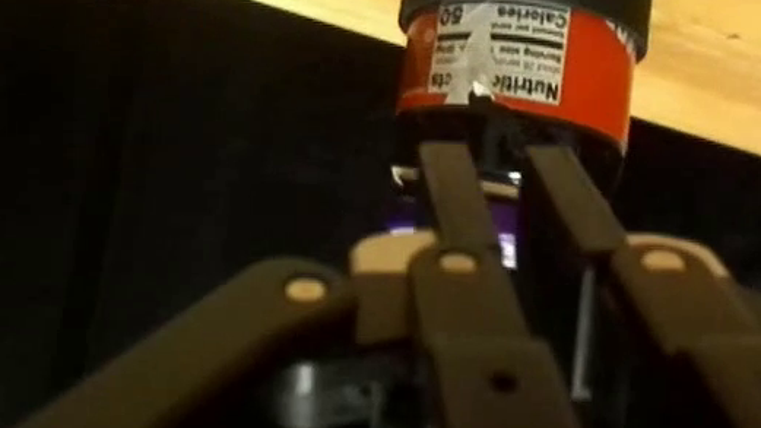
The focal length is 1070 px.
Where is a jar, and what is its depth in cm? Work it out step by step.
Pixel: (603, 83)
Opposite edges: (401, 80), (628, 103)
Apparent size = sqrt((628 - 401)**2 + (103 - 80)**2) = 228 px
Real size ~ 6.8 cm
Distance from the camera = focal length * real size / apparent size = 1070 * 6.8 / 228 = 31.9 cm
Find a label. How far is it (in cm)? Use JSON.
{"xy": [533, 60], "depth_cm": 31.2}
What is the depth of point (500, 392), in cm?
9.6
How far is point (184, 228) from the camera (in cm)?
69.6
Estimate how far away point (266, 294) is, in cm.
11.9
